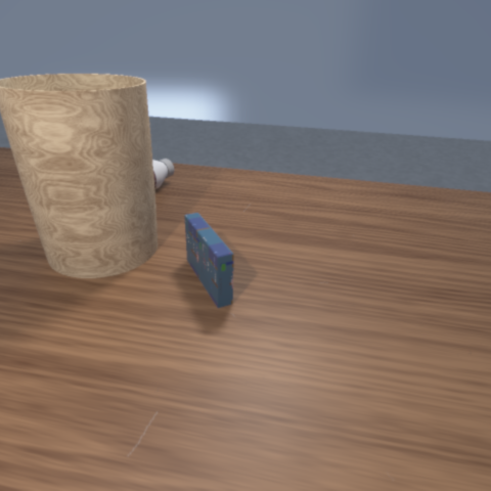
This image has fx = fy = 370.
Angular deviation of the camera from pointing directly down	60°
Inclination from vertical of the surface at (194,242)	0°
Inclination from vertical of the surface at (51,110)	0°
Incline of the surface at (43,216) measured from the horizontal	88°
